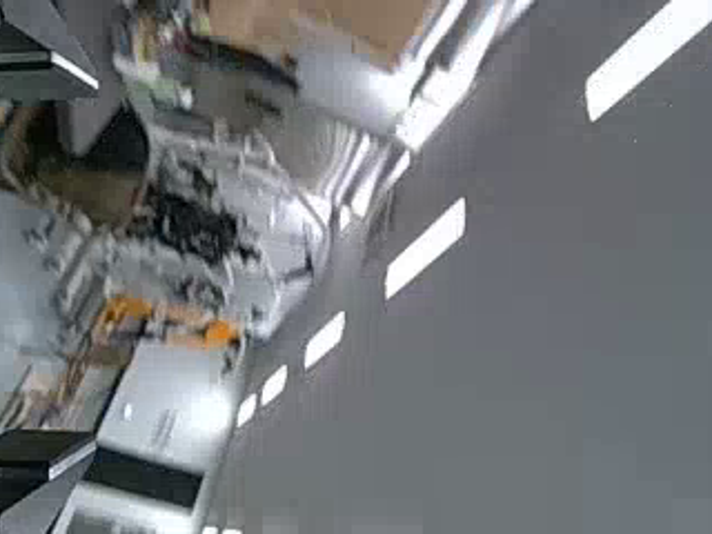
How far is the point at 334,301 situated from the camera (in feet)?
20.977

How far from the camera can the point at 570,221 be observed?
8.567 feet

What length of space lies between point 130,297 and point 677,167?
5.717 metres

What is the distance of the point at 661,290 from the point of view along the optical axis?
6.407 ft

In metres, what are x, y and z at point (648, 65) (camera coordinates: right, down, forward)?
(1.452, -1.005, 2.471)

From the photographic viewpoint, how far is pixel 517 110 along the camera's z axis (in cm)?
358.3

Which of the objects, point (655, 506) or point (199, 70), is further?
point (199, 70)

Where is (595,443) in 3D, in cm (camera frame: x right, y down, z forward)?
(95.3, 71.0, 198.2)

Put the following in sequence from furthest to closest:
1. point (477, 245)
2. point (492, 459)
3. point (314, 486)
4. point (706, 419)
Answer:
point (314, 486) → point (477, 245) → point (492, 459) → point (706, 419)

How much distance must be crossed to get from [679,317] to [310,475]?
3955 millimetres

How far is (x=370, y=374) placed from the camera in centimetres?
442.0

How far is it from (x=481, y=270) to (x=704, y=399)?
1698 millimetres

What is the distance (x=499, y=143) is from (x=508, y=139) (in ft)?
0.430

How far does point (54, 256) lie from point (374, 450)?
280.8 cm

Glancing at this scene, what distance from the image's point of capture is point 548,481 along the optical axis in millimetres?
2126

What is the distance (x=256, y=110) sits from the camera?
173.31 inches

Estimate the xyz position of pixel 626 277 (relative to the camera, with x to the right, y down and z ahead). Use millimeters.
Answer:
(1161, 43, 2143)

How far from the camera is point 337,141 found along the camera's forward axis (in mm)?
4688

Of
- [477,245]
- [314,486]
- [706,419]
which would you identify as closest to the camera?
[706,419]

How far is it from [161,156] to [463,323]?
230.4 centimetres

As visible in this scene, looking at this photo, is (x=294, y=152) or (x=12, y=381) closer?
(x=12, y=381)

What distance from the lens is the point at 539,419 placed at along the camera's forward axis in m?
2.313

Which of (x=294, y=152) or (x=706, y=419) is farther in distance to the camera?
(x=294, y=152)
